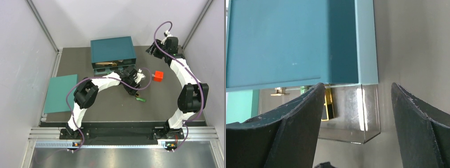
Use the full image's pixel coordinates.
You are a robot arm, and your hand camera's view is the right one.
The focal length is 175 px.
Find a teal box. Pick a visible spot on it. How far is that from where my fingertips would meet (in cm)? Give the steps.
Where the fingertips would meet: at (357, 86), depth ~ 14.9 cm
Teal box: at (287, 26), depth ~ 30.6 cm
Ahead = object depth - fingertip depth = 30.6 - 14.9 = 15.7 cm
Right of the fingertips ~ -12.9 cm
Down from the fingertips ~ -8.4 cm
Distance = sqrt(ahead**2 + right**2 + down**2) = sqrt(15.7**2 + (-12.9)**2 + (-8.4)**2) = 22.0 cm
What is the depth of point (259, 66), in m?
0.339
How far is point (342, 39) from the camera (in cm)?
28.2
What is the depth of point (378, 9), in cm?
39.9
